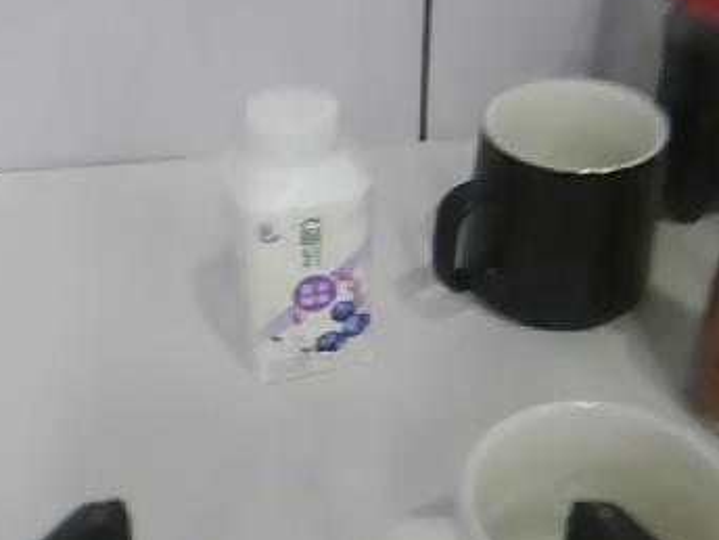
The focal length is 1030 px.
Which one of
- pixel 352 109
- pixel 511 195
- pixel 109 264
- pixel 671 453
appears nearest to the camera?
pixel 671 453

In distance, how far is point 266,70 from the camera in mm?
572

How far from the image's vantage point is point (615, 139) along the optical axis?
1.580 ft

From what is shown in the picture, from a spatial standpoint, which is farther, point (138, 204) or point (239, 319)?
point (138, 204)

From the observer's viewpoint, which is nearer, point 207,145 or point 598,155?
point 598,155

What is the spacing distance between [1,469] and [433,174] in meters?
0.29

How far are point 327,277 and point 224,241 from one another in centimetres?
12.6

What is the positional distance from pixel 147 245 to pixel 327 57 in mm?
146

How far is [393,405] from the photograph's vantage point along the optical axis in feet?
1.45

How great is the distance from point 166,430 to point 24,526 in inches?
2.72

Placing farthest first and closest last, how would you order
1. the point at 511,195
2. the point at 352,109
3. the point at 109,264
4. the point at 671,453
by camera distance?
1. the point at 352,109
2. the point at 109,264
3. the point at 511,195
4. the point at 671,453

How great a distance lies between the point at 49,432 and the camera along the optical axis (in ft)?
1.41

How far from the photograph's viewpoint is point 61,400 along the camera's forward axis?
0.45 meters

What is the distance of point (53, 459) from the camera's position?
1.371ft

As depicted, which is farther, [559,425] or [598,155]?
[598,155]

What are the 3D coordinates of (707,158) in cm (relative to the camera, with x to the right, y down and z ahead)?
(17.3, -5.5, 52.3)

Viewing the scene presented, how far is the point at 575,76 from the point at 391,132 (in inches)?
4.34

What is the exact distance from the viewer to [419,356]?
1.531 feet

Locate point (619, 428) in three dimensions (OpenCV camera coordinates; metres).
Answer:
(0.082, 0.050, 0.326)

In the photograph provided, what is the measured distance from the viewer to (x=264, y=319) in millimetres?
431

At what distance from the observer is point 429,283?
508mm

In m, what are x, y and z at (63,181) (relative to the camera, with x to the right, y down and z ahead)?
(-0.169, -0.051, 0.583)

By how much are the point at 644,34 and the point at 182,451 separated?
0.36 m
